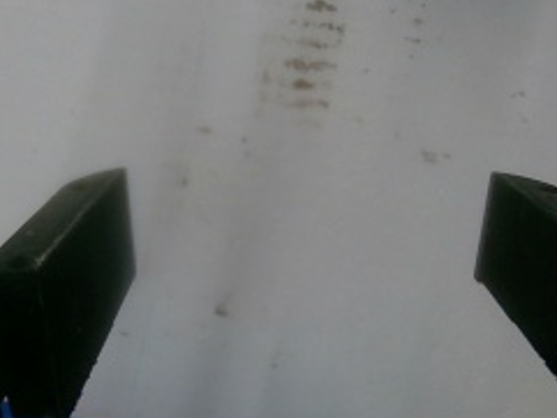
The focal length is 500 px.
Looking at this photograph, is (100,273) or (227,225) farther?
(227,225)

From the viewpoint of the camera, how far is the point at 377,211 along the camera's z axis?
28.1 cm

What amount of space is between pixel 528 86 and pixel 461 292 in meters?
0.12

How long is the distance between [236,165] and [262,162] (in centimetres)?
1.4

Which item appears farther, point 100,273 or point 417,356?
point 417,356

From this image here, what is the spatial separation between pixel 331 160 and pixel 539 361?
15.7cm

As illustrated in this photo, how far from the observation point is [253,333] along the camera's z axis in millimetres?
286

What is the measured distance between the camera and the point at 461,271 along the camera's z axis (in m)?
0.28

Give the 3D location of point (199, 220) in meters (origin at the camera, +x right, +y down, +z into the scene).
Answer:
(-0.045, 0.006, 0.284)

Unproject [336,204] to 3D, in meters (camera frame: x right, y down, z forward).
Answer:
(0.032, -0.003, 0.281)

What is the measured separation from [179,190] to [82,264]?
210mm

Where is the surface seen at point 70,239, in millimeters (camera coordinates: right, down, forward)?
(-31, 4, 72)

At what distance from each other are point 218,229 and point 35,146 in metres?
0.12

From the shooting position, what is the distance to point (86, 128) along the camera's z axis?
11.20 inches

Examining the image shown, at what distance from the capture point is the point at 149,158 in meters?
0.28

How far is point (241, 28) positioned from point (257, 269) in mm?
136

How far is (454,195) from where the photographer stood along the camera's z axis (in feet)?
0.92

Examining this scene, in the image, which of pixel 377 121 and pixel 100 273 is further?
pixel 377 121

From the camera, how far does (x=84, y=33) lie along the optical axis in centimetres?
28.2

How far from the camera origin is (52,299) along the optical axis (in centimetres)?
6.7

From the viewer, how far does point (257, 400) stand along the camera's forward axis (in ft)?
0.94
